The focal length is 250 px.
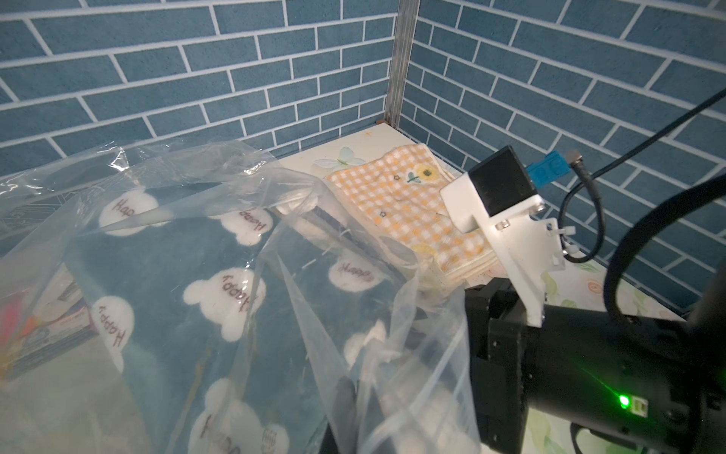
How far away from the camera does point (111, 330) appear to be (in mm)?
197

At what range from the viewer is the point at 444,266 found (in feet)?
1.289

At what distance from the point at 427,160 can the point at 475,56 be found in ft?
0.675

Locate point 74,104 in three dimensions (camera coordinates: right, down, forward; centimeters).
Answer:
(-39.1, -18.1, 35.3)

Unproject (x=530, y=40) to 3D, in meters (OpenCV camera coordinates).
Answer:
(0.298, -0.321, 0.432)

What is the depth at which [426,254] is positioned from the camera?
1.306 feet

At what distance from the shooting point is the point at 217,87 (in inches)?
17.72

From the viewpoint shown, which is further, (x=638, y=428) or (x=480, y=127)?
(x=480, y=127)

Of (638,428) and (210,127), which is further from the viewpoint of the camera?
(210,127)

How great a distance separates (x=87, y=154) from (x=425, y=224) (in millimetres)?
543

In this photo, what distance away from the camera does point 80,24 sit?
31.7 centimetres

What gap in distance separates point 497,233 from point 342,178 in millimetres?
404

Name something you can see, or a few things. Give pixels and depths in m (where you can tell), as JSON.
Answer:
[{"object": "blanket", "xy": [169, 256]}, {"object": "vacuum bag", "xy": [188, 169]}, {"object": "white bracket", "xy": [511, 243], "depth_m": 0.133}, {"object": "green light", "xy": [624, 401], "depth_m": 0.107}, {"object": "blue plug", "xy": [547, 171]}]

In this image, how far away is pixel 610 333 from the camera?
0.122 metres

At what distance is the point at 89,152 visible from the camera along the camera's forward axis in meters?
0.391

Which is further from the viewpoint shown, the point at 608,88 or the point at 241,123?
the point at 241,123

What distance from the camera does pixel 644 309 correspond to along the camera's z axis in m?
0.395

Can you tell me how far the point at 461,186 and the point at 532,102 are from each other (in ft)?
1.556
